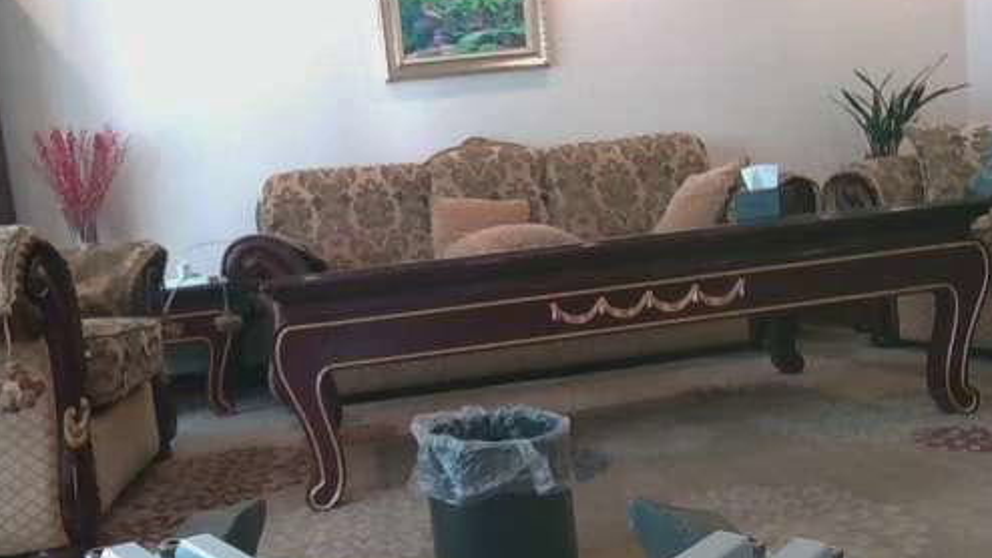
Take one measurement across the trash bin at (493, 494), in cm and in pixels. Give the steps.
Physical span ≈ 19.8 cm
Edge pixels: (427, 498), (568, 491)
Span in pixels = √((568 - 427)² + (498 - 491)²) = 141 px
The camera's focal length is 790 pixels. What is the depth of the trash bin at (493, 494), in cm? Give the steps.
Distance = focal length × physical span / span in pixels = 790 × 19.8 / 141 = 110.9 cm
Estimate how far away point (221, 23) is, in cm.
370.4
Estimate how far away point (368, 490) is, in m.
1.848
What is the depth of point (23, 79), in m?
3.642
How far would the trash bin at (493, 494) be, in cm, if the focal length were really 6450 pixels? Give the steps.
Distance = focal length × physical span / span in pixels = 6450 × 19.8 / 141 = 905.7 cm
